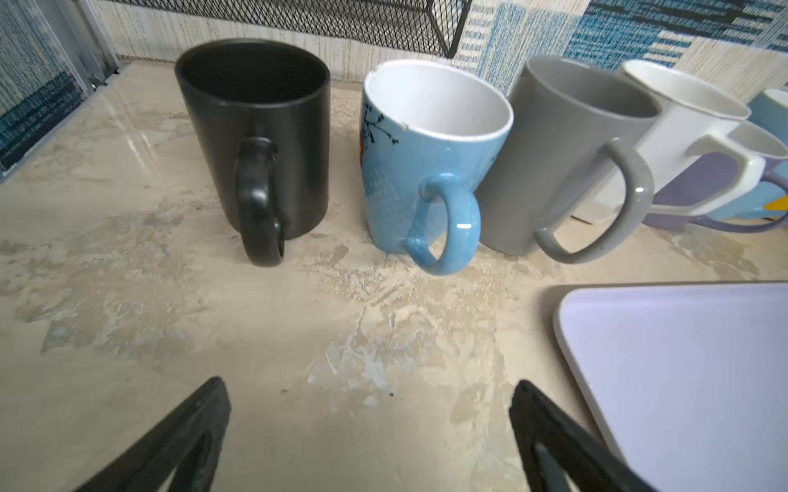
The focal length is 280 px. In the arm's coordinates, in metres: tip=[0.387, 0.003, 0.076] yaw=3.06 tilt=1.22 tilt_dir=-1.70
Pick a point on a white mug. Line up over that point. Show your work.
White mug: at (702, 113)
Going straight down, the gripper lands at: (360, 434)
Offset right in the image ≈ 0.204 m
Offset up in the image ≈ 0.144 m
Image right, in the arm's axes = (cos(yaw), sin(yaw)) = (cos(3.06), sin(3.06)) = (-0.997, 0.082)
Image up, in the arm's axes = (-sin(yaw), cos(yaw)) = (-0.082, -0.997)
Move = offset right * image right + offset up * image up = 0.204 * (-0.997, 0.082) + 0.144 * (-0.082, -0.997) = (-0.215, -0.127) m
Target = tip + move = (0.387, 0.003) + (-0.215, -0.127) = (0.172, -0.124) m
Distance to move = sqrt((-0.215)^2 + (-0.127)^2) = 0.250 m
Already lined up (within 0.02 m)? 0.250 >= 0.02, so no
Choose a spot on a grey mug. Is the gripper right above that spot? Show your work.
Grey mug: at (584, 115)
Going straight down, the gripper lands at: (360, 434)
Offset right in the image ≈ 0.104 m
Offset up in the image ≈ 0.113 m
Image right, in the arm's axes = (cos(yaw), sin(yaw)) = (cos(3.06), sin(3.06)) = (-0.997, 0.082)
Image up, in the arm's axes = (-sin(yaw), cos(yaw)) = (-0.082, -0.997)
Move = offset right * image right + offset up * image up = 0.104 * (-0.997, 0.082) + 0.113 * (-0.082, -0.997) = (-0.113, -0.104) m
Target = tip + move = (0.387, 0.003) + (-0.113, -0.104) = (0.274, -0.101) m
Distance to move = sqrt((-0.113)^2 + (-0.104)^2) = 0.154 m
Lined up (within 0.02 m)? 0.154 >= 0.02, so no
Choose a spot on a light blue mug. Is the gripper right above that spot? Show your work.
Light blue mug: at (436, 117)
Going straight down, the gripper lands at: (360, 434)
Offset right in the image ≈ 0.039 m
Offset up in the image ≈ 0.156 m
Image right, in the arm's axes = (cos(yaw), sin(yaw)) = (cos(3.06), sin(3.06)) = (-0.997, 0.082)
Image up, in the arm's axes = (-sin(yaw), cos(yaw)) = (-0.082, -0.997)
Move = offset right * image right + offset up * image up = 0.039 * (-0.997, 0.082) + 0.156 * (-0.082, -0.997) = (-0.052, -0.152) m
Target = tip + move = (0.387, 0.003) + (-0.052, -0.152) = (0.335, -0.149) m
Distance to move = sqrt((-0.052)^2 + (-0.152)^2) = 0.161 m
Lined up (within 0.02 m)? 0.161 >= 0.02, so no
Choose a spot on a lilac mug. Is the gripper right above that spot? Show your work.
Lilac mug: at (682, 188)
Going straight down, the gripper lands at: (360, 434)
Offset right in the image ≈ 0.281 m
Offset up in the image ≈ 0.168 m
Image right, in the arm's axes = (cos(yaw), sin(yaw)) = (cos(3.06), sin(3.06)) = (-0.997, 0.082)
Image up, in the arm's axes = (-sin(yaw), cos(yaw)) = (-0.082, -0.997)
Move = offset right * image right + offset up * image up = 0.281 * (-0.997, 0.082) + 0.168 * (-0.082, -0.997) = (-0.294, -0.144) m
Target = tip + move = (0.387, 0.003) + (-0.294, -0.144) = (0.093, -0.141) m
Distance to move = sqrt((-0.294)^2 + (-0.144)^2) = 0.327 m
Lined up (within 0.02 m)? 0.327 >= 0.02, so no
